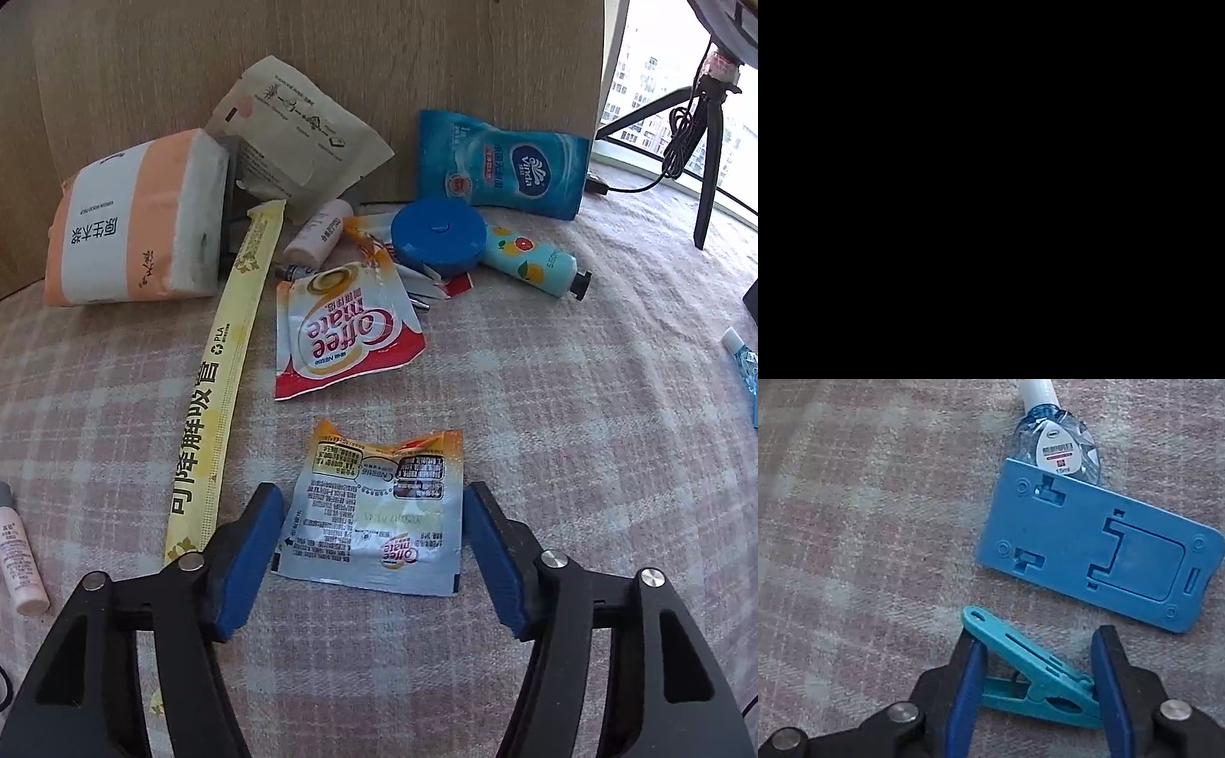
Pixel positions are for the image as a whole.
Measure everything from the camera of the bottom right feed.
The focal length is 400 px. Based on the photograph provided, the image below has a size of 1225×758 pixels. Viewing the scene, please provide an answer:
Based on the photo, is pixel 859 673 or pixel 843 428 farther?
pixel 843 428

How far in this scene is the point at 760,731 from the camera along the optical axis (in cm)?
14.4

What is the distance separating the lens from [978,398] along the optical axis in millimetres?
158

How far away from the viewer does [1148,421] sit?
0.142 meters

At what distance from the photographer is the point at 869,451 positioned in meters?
0.163

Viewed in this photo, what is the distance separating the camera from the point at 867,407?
171mm

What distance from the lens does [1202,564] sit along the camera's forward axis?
0.112m

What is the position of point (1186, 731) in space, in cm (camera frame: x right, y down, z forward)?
(3.8, 3.4, 6.9)

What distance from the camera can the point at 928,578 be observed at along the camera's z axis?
5.68 inches

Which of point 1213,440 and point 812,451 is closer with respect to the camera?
point 1213,440

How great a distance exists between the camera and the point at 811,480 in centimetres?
16.6

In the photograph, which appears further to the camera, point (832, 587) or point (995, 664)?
point (832, 587)

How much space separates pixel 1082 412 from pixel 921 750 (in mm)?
134

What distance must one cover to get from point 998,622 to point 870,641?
55mm

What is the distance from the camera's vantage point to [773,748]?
0.069m

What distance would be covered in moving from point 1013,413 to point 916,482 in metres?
0.048

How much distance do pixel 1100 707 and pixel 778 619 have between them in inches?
5.22

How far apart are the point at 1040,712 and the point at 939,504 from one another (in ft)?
0.276

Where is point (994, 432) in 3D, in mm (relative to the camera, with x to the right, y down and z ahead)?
(1, -54, 153)

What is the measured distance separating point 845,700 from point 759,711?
0.049 m

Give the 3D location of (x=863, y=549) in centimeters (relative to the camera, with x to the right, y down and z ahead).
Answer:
(-5.1, -0.7, 15.2)
